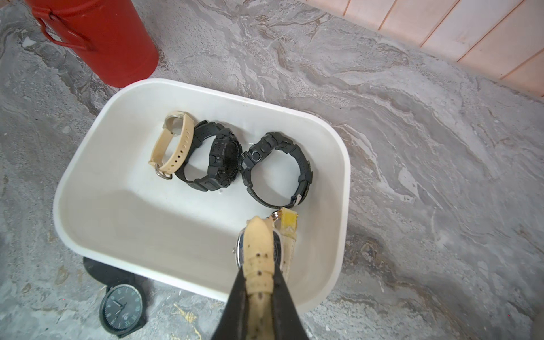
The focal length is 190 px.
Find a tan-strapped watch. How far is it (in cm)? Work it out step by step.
Pixel: (165, 169)
Edges: (160, 176), (185, 112)
Span in the image = sqrt((185 - 160)**2 + (176 - 112)**2) = 69 px
Real span ~ 7.6 cm
Distance = focal length * real span / span in the image = 190 * 7.6 / 69 = 20.9 cm
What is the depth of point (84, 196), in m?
0.177
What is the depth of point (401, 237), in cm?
22.1
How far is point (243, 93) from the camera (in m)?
0.281
